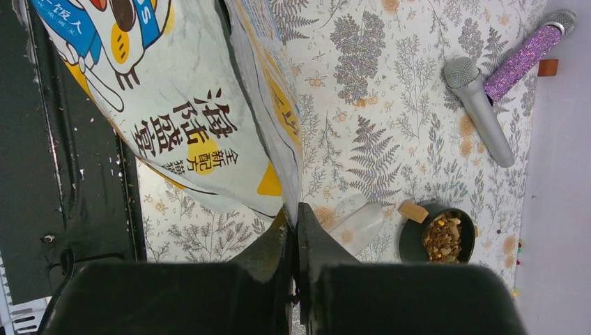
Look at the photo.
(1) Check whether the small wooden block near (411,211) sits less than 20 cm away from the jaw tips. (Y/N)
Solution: N
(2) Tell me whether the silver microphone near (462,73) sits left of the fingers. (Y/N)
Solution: N
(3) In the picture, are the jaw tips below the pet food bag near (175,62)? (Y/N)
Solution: Y.
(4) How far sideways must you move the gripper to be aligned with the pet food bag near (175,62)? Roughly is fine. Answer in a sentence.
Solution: The side offset from the fingertips to the pet food bag near (175,62) works out to 6 cm to the left.
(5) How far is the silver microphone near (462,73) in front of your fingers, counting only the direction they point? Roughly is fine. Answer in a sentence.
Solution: The approach-axis offset between the TCP and the silver microphone near (462,73) is 32 cm.
